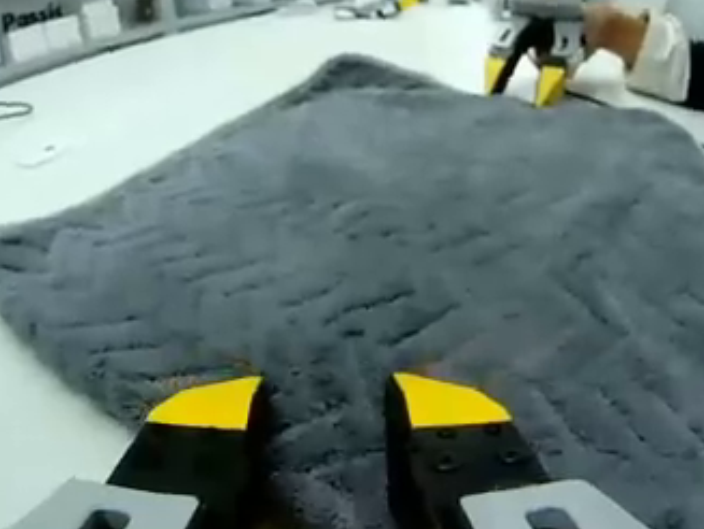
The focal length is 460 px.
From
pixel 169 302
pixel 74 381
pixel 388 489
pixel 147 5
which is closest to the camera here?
pixel 388 489

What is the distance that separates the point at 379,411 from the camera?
0.384ft

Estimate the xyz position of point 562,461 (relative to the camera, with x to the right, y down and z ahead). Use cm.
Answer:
(5.2, 5.1, 9.8)

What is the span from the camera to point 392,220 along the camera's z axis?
0.630 feet

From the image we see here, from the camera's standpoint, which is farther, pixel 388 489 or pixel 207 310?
pixel 207 310

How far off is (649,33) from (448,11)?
3.177ft

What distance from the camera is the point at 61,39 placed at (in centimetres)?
185.5

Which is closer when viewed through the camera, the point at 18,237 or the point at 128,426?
the point at 128,426

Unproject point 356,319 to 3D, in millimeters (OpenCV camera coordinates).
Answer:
(1, 18, 145)

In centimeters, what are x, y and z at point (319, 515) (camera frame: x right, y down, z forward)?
(-0.6, 5.9, 9.6)

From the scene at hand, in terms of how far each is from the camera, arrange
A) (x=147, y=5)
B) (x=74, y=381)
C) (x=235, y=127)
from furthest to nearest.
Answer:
(x=147, y=5), (x=235, y=127), (x=74, y=381)

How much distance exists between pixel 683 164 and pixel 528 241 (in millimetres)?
148

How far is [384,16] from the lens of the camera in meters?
1.077

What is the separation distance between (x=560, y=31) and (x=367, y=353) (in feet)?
1.306

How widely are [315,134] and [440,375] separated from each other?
19.2 cm

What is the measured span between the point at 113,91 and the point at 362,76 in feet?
1.173

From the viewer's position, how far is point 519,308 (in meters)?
0.145

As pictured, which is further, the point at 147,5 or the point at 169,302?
the point at 147,5

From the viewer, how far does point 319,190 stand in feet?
0.705

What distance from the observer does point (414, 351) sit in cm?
13.3

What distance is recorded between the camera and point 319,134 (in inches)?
10.78

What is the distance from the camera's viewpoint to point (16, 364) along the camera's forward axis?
13.4cm
